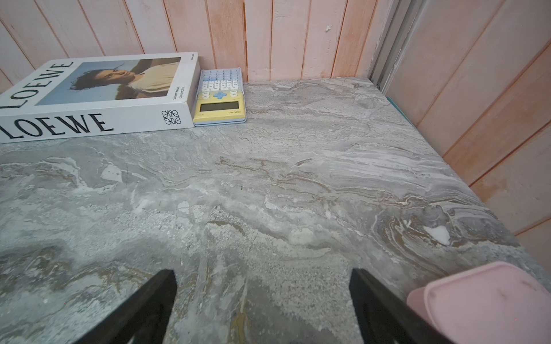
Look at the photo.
to reach the pink case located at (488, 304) do the jaws go right?
yes
How far forward must the end effector still travel before its fingertips come level with the pink case?
1.4 cm
